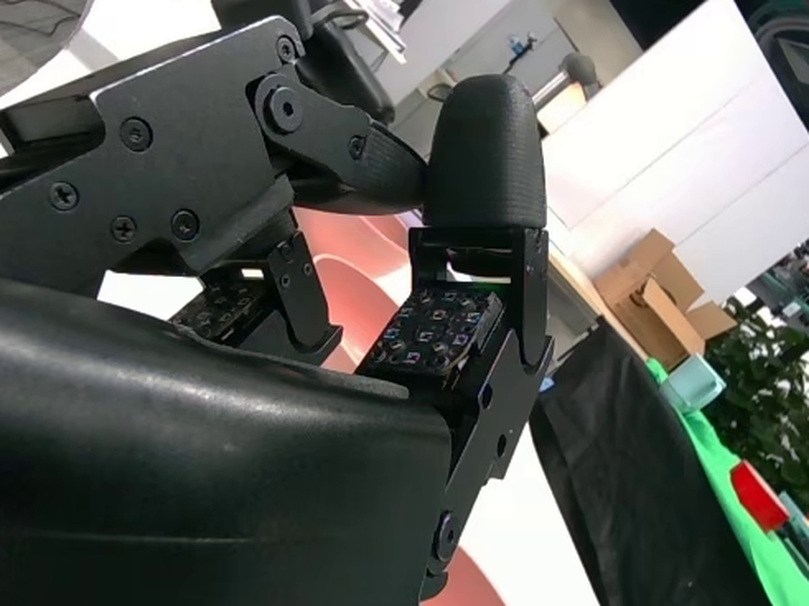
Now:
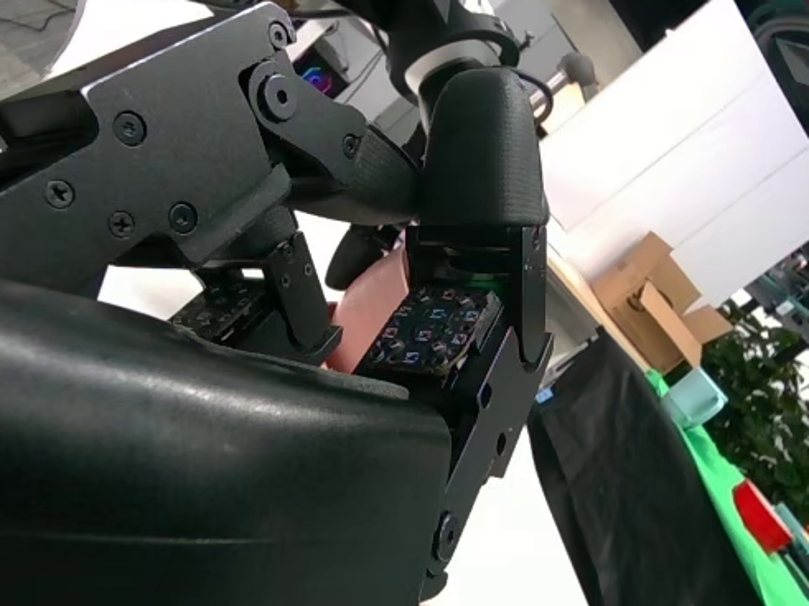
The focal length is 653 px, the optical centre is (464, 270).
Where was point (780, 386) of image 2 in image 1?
[786, 385]
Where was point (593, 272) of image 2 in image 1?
[596, 269]
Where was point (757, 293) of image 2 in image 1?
[763, 295]
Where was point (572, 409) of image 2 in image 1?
[573, 396]
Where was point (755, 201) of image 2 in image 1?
[757, 198]
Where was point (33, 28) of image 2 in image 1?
[43, 33]
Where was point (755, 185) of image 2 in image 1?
[756, 181]
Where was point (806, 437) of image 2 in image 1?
out of view
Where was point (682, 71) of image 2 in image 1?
[682, 69]
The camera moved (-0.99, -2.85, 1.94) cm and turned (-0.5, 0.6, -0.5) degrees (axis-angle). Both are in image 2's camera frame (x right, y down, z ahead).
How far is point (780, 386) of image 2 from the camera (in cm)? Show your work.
Same point in image 1: (786, 385)
Lens distortion: small
Without the rotation = (786, 385) rotated by (0.5, -0.6, 0.5) degrees = (776, 381)
Shift in y = 381 - 386 = -5 px, too small to triangulate
Depth by eye ≈ 391.4 cm
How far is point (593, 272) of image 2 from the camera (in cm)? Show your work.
Same point in image 1: (596, 269)
Lens distortion: small
Without the rotation = (596, 269) rotated by (0.5, -0.6, 0.5) degrees = (589, 264)
Shift in y = 264 - 272 = -8 px, too small to triangulate
Depth by eye ≈ 245.2 cm
